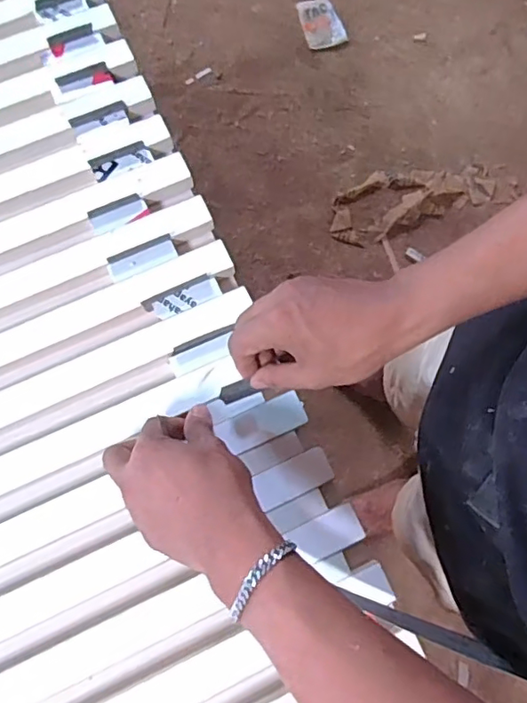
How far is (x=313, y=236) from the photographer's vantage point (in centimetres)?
151.5

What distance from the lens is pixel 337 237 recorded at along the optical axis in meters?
1.514

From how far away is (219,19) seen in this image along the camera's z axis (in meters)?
1.782

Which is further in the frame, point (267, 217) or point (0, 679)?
point (267, 217)

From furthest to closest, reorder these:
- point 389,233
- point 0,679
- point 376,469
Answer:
point 389,233 > point 376,469 > point 0,679

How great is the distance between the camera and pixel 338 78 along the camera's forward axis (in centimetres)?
167.8

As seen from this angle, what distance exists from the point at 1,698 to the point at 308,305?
0.370 metres

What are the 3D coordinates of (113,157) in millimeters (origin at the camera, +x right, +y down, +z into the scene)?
(-146, -189, 531)

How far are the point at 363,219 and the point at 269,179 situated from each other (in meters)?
0.296

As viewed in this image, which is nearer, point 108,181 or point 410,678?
point 410,678

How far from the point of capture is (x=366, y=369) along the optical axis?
37.8 cm

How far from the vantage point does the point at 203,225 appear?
0.520 metres

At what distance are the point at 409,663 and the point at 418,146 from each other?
1.584 m

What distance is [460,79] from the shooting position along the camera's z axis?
1704mm

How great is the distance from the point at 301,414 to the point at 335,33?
164.7 cm

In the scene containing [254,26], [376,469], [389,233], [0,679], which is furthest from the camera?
[254,26]

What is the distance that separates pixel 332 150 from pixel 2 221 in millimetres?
1259

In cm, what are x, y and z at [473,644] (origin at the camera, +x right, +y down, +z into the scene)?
(15.0, 21.0, 39.9)

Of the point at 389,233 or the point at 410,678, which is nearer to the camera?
the point at 410,678

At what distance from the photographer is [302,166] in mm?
1590

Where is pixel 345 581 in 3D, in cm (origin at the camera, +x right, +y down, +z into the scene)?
(6.3, 17.7, 43.0)

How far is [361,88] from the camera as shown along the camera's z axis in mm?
1663

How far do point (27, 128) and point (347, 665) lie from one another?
54.4cm
